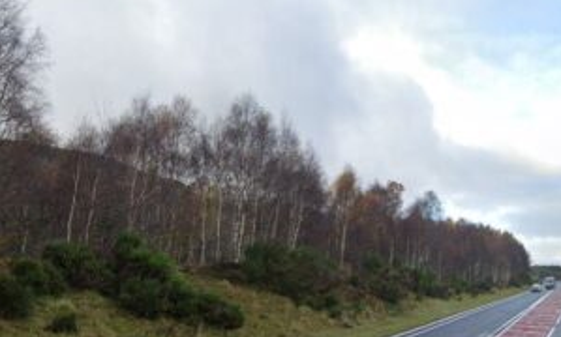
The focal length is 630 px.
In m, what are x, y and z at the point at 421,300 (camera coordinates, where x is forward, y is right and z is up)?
(50.16, 11.64, -10.94)

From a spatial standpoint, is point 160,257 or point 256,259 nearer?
point 160,257

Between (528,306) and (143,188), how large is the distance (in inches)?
1202

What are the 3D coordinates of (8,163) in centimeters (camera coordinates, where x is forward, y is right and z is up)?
(3574, -1414, 7)

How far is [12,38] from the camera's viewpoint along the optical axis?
28279 millimetres

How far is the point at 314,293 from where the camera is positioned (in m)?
33.9

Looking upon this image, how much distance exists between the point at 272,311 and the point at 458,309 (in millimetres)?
20504

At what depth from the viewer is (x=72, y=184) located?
146ft

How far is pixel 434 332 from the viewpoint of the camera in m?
27.0

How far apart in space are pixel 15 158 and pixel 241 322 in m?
17.5

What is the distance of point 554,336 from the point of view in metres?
23.9

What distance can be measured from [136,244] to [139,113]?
902 inches

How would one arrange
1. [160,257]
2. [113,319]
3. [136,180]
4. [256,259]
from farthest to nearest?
[136,180], [256,259], [160,257], [113,319]

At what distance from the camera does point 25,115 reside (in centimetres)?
2986

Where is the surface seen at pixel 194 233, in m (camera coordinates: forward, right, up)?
(54.22, -7.12, -5.59)

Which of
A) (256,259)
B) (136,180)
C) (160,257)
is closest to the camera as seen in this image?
(160,257)

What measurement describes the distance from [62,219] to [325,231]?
96.1 feet

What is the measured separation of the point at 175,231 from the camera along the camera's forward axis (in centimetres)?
4964

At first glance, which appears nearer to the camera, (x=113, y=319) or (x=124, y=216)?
(x=113, y=319)

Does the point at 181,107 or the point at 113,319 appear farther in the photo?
the point at 181,107

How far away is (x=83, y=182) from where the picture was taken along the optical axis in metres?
45.1

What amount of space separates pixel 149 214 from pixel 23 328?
29358mm

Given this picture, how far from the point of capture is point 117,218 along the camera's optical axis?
155ft
